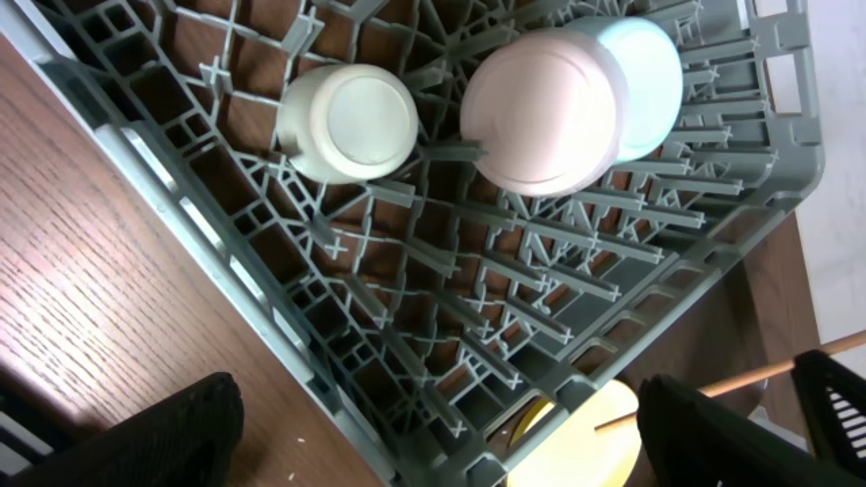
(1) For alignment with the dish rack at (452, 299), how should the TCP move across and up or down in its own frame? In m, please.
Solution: It's 0.014 meters right and 0.129 meters down.
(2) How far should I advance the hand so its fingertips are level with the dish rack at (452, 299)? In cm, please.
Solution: The dish rack at (452, 299): 23.7 centimeters.
